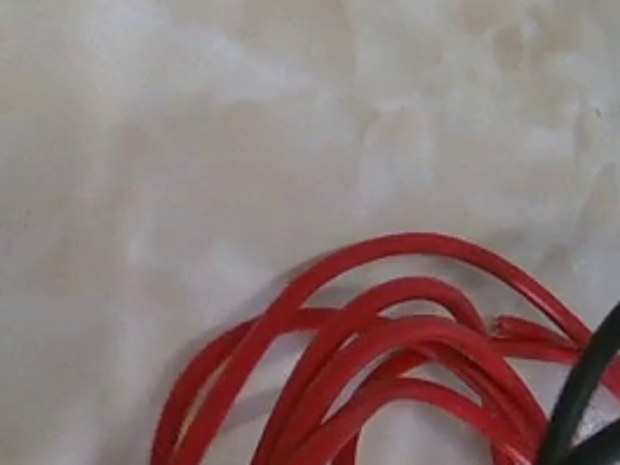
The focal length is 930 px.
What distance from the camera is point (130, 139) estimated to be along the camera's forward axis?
0.119m

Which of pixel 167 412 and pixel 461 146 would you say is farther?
pixel 461 146

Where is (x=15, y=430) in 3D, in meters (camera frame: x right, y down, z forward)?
(-0.034, 0.022, 0.101)

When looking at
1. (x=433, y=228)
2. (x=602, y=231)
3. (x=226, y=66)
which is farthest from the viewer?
(x=602, y=231)

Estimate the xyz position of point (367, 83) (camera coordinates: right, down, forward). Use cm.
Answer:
(0.8, -2.3, 15.0)

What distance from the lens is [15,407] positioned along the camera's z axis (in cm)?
10.1

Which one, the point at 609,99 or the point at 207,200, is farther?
the point at 609,99

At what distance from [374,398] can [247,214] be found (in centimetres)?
3.1

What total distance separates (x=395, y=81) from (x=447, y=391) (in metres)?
0.051

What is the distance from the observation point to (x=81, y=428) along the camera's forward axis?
0.106 metres

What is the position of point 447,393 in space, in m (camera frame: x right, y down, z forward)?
(0.019, 0.023, 0.133)

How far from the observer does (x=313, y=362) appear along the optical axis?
4.62 inches

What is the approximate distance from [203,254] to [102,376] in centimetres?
2.3

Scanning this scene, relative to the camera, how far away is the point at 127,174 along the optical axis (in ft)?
0.387

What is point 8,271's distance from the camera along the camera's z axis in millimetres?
104

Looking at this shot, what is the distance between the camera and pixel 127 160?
118mm

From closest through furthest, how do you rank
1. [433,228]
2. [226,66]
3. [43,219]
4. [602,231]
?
[43,219] → [226,66] → [433,228] → [602,231]

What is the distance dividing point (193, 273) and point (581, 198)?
0.089 meters

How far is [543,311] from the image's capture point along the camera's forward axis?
0.534 feet

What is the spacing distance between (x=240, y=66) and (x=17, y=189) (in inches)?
1.58

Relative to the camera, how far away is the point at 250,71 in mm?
135

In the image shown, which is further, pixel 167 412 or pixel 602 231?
pixel 602 231
